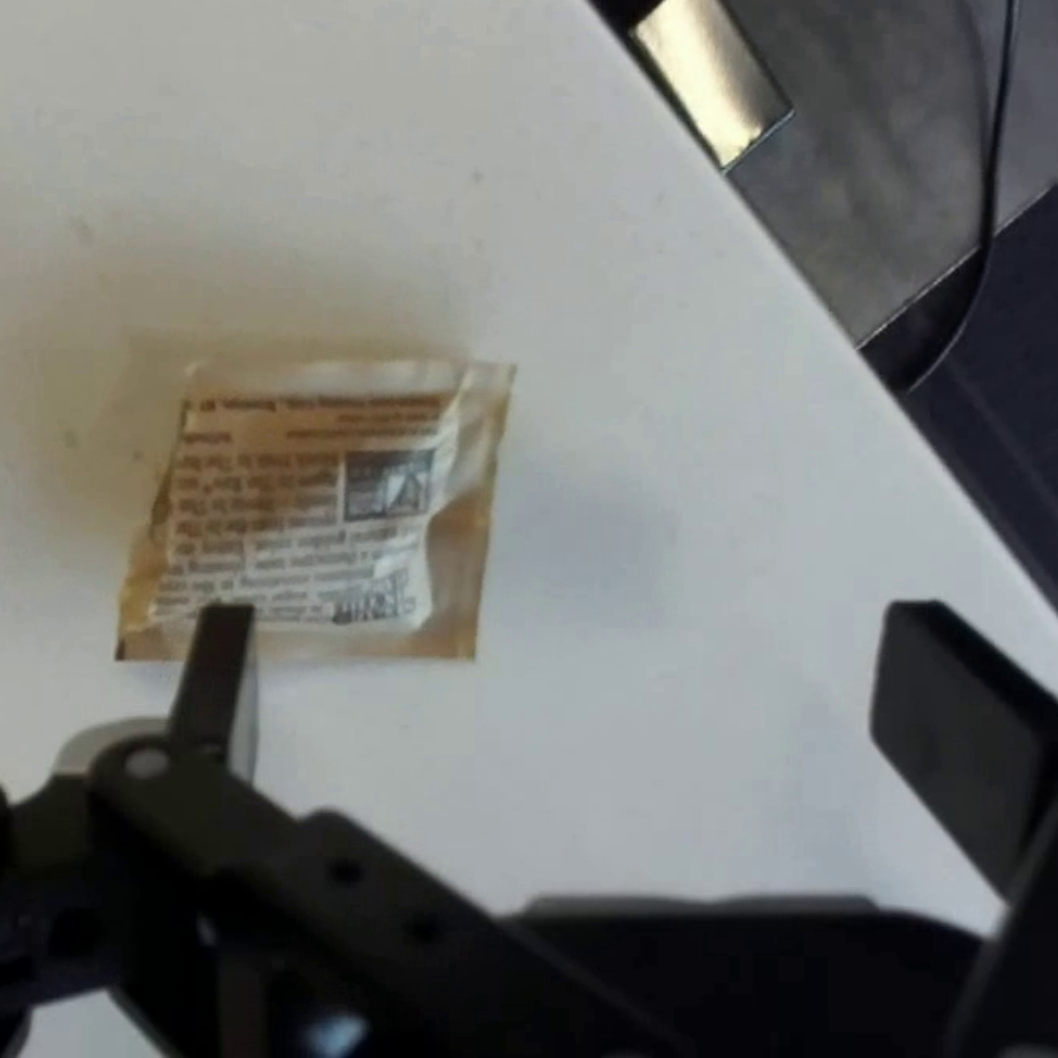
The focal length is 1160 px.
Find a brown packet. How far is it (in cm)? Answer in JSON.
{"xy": [329, 467], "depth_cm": 16.3}
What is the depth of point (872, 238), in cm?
92.2
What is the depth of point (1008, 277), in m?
0.948
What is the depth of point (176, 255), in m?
0.164
